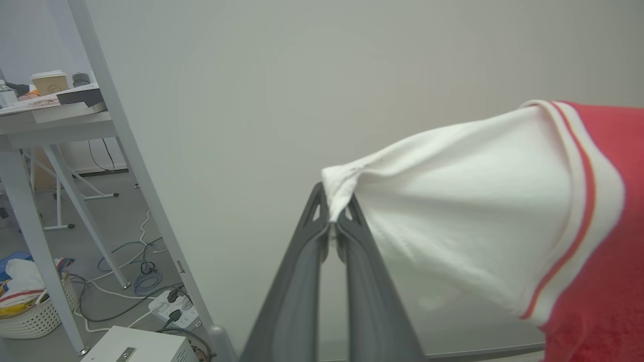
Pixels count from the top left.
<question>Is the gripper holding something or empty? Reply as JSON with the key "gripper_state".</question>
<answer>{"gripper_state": "holding something"}</answer>
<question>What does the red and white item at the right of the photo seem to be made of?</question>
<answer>Soft cloth</answer>
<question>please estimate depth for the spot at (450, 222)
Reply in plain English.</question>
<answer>That's 138 millimetres.</answer>
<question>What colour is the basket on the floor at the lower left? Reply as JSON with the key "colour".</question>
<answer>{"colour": "white"}</answer>
